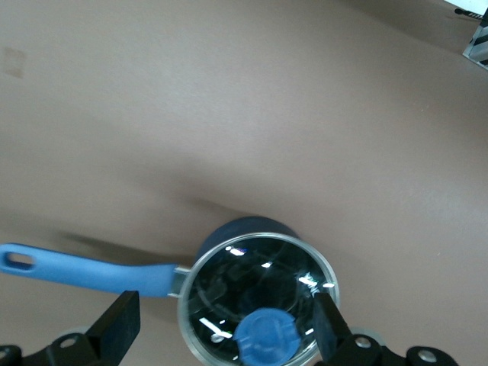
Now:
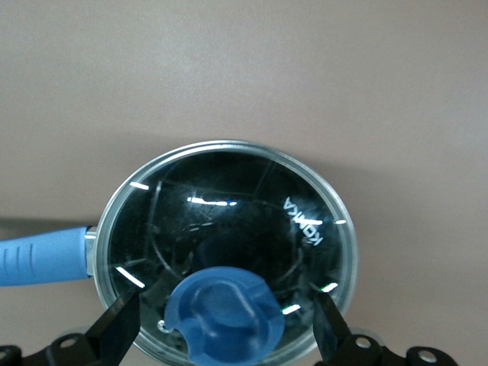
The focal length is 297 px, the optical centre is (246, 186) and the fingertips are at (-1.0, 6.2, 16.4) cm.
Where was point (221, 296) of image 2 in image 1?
[265, 325]
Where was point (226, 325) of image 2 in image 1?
[265, 341]
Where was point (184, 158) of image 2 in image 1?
[249, 239]
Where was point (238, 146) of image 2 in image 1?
[282, 236]
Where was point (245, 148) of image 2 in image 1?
[285, 238]
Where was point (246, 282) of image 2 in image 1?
[281, 318]
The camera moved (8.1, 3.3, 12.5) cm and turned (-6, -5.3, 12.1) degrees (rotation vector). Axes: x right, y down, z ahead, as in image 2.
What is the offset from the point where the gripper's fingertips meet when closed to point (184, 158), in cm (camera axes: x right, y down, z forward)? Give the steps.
Match in image 1: (249, 239)
Lens distortion: small
Without the rotation = (249, 239) rotated by (6, 5.3, -12.1) degrees = (284, 203)
Parallax in x = 284 − 184 = 100 px
Pixels from centre = 284 − 246 = 38 px
Depth = (focal length × move right − pixels from centre × move ahead) / parallax = (297 × 8.1 − 38 × 12.5) / 100 = (2405.7 − 475) / 100 = 1930.7 / 100 = 19.3 cm
Right of the camera = (x − centre x) × depth / focal length = (184 − 246) × 19.3 / 297 = -4.0 cm
Down from the camera = (y − centre y) × depth / focal length = (158 − 186) × 19.3 / 297 = -1.8 cm
Offset = (right, down, depth) − fingertips = (-4.0, -1.8, 19.3) − (-1.0, 6.2, 16.4) = (-3.0, -8.0, 2.9) cm
Would the fingertips close on that exact spot? no
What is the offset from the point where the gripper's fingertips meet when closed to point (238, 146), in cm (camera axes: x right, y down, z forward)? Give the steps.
Match in image 1: (282, 236)
Lens distortion: small
Without the rotation = (282, 236) rotated by (6, 5.3, -12.1) degrees = (316, 194)
Parallax in x = 316 − 238 = 78 px
Pixels from centre = 316 − 246 = 70 px
Depth = (focal length × move right − pixels from centre × move ahead) / parallax = (297 × 8.1 − 70 × 12.5) / 78 = (2405.7 − 875) / 78 = 1530.7 / 78 = 19.6 cm
Right of the camera = (x − centre x) × depth / focal length = (238 − 246) × 19.6 / 297 = -0.5 cm
Down from the camera = (y − centre y) × depth / focal length = (146 − 186) × 19.6 / 297 = -2.6 cm
Offset = (right, down, depth) − fingertips = (-0.5, -2.6, 19.6) − (-1.0, 6.2, 16.4) = (0.5, -8.8, 3.2) cm
Would the fingertips close on that exact spot? no
